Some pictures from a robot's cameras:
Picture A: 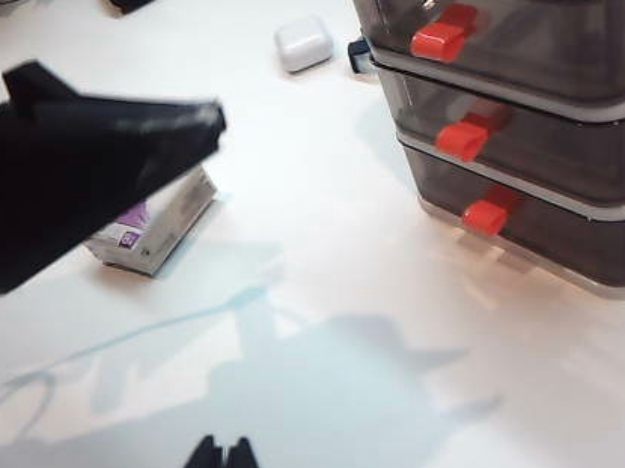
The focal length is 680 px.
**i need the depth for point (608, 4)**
21.2cm

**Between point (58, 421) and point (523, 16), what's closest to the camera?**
point (523, 16)

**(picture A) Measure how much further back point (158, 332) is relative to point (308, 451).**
8.0cm

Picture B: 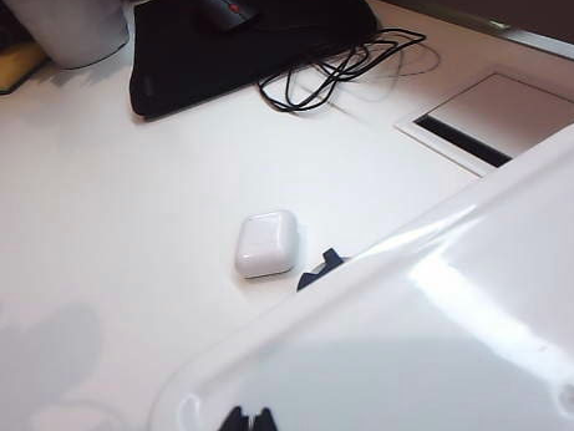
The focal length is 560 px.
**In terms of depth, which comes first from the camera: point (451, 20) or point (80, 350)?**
point (80, 350)

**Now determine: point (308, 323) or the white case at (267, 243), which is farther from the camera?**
the white case at (267, 243)

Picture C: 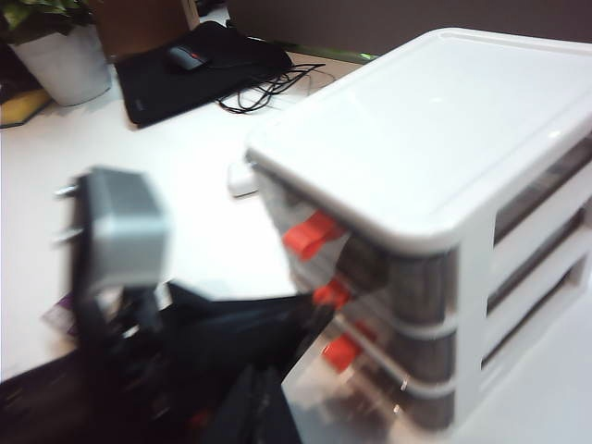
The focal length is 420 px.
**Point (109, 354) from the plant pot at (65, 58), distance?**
79.5cm

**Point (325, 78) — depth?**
67.9cm

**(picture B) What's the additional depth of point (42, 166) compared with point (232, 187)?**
13.6cm

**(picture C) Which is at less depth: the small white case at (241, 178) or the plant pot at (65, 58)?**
the small white case

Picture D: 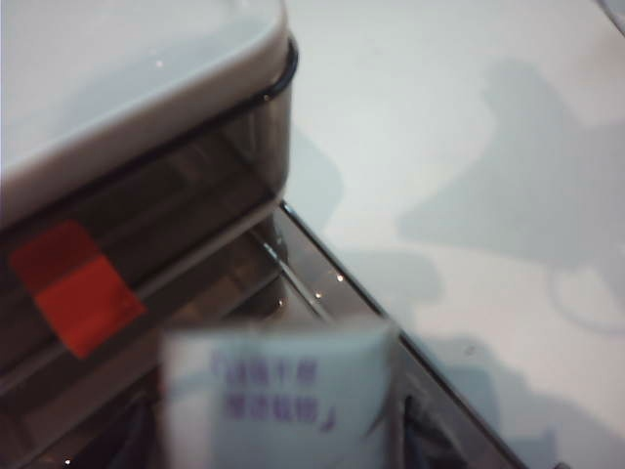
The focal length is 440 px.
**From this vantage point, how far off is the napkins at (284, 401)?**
9.6cm

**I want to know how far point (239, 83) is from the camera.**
9.1cm

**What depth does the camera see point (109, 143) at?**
8.1cm

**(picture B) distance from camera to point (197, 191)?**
51.0cm

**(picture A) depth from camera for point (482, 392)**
30.0cm

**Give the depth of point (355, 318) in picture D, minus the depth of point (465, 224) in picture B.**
5.8cm

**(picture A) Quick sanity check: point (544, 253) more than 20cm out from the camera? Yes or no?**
yes

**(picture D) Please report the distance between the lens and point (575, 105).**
30.3cm

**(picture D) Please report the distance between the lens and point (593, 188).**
27.0cm

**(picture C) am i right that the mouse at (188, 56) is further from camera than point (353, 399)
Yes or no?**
yes

